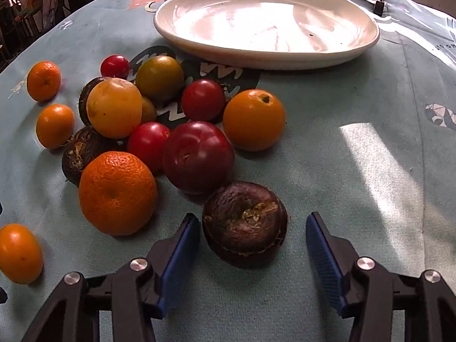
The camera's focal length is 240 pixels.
How wide is the dark brown wrinkled fruit near (243, 216) from the gripper's point of view?
1.6 inches
Which of the white plate and the dark brown wrinkled fruit near (243, 216) is at the greater distance from the camera?
The white plate
Where along the depth axis is the orange near (118, 186), counting from the camera?
3.9 inches
